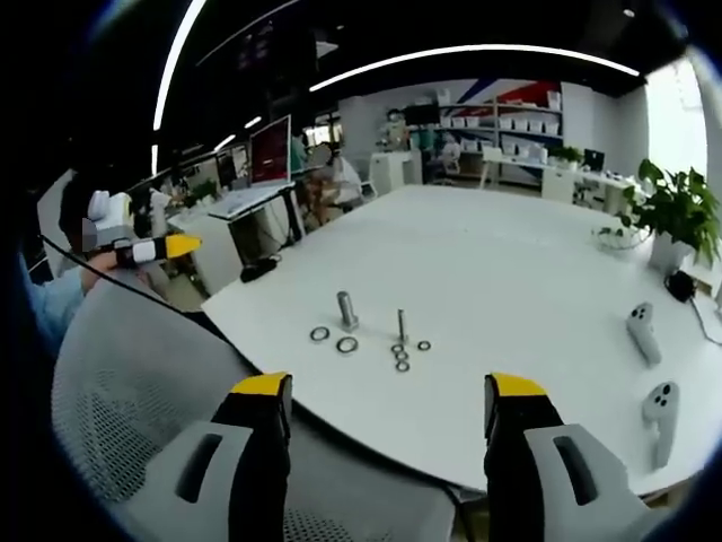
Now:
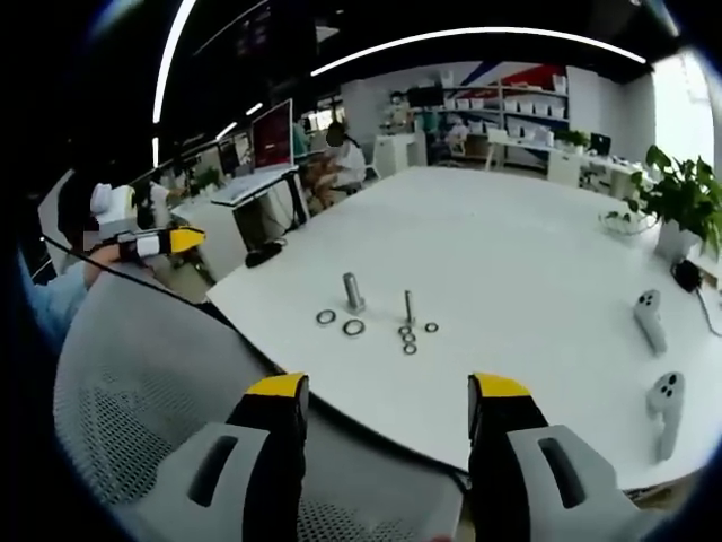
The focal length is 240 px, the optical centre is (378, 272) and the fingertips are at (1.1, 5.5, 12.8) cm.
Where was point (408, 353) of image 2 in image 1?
[400, 370]
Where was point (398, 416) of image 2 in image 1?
[390, 431]
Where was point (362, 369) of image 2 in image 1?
[355, 386]
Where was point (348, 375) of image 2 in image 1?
[340, 391]
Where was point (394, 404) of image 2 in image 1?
[386, 420]
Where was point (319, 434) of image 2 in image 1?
[311, 446]
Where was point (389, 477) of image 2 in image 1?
[381, 490]
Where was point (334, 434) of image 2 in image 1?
[326, 447]
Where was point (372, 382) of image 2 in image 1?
[365, 398]
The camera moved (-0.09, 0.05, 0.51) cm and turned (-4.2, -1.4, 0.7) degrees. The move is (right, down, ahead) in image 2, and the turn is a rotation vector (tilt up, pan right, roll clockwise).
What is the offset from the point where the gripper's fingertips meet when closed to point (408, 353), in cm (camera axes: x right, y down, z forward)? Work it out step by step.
In image 1: (400, 370)
Lens distortion: small
With the camera's turn undone = (400, 370) rotated by (4.2, 1.4, -0.7) degrees = (406, 350)
Shift in y = 350 - 353 = -3 px, too small to triangulate
Depth: about 30.7 cm
Right of the camera: about 4.0 cm
Down from the camera: about 10.9 cm
From the fingertips = (right, down, depth) - fingertips = (4.0, 10.9, 30.7) - (1.1, 5.5, 12.8) = (2.9, 5.4, 17.9) cm
If I closed now, would that point be between the fingertips? no
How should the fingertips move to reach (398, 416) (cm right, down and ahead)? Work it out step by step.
In image 1: (390, 431)
Lens distortion: too large to triangulate
Depth: about 23.6 cm
Right of the camera: about 2.3 cm
Down from the camera: about 16.3 cm
From the fingertips = (right, down, depth) - fingertips = (2.3, 16.3, 23.6) - (1.1, 5.5, 12.8) = (1.2, 10.8, 10.8) cm
If I closed now, would that point be between the fingertips? no
